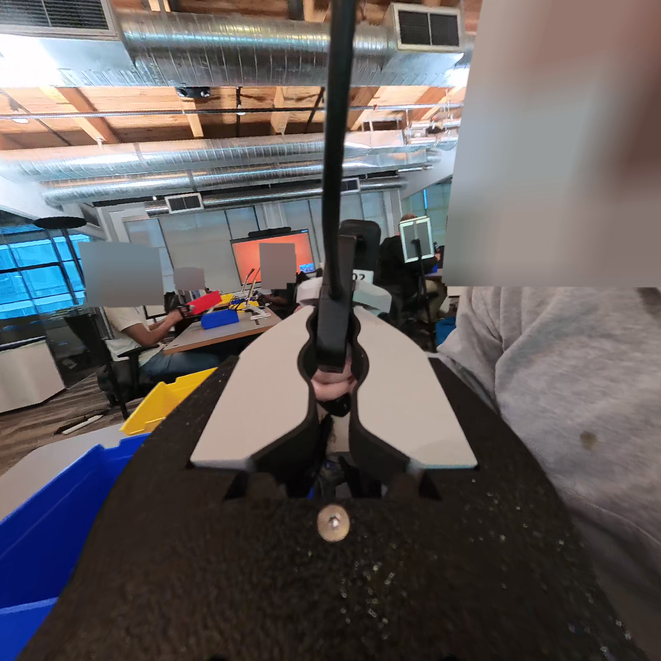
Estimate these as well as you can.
<question>what depth is the slim black plastic hub @ x=334, y=322 at
A. 0.05 metres B. 0.11 metres C. 0.02 metres</question>
<answer>B.</answer>
<question>What's the distance to the surface at x=149, y=125 from the camera position?
A. 3.91 metres B. 2.12 metres C. 7.21 metres D. 13.29 metres</question>
<answer>A.</answer>
<question>Give the 3D distance separating the surface at x=40, y=300 and the slim black plastic hub @ x=334, y=322.
A. 13.03 metres B. 6.14 metres</question>
<answer>B.</answer>
<question>How far off is the surface at x=149, y=125 from the surface at x=57, y=254?
A. 1.39 metres B. 0.73 metres C. 4.95 metres D. 2.62 metres</question>
<answer>D.</answer>
<question>What's the z-distance of the surface at x=40, y=300 from the camera?
A. 9.24 metres B. 4.28 metres</question>
<answer>B.</answer>
<question>Taking depth into account, what's the distance between the surface at x=258, y=155 and the surface at x=235, y=334?
A. 6.86 metres B. 3.70 metres</question>
<answer>B.</answer>
<question>How far away does the surface at x=57, y=254 sit from the point where this was shot?
A. 4.57 metres B. 6.42 metres</question>
<answer>A.</answer>
<question>Estimate the camera's range to the surface at x=39, y=153.
A. 3.41 metres B. 6.00 metres C. 1.93 metres</question>
<answer>A.</answer>
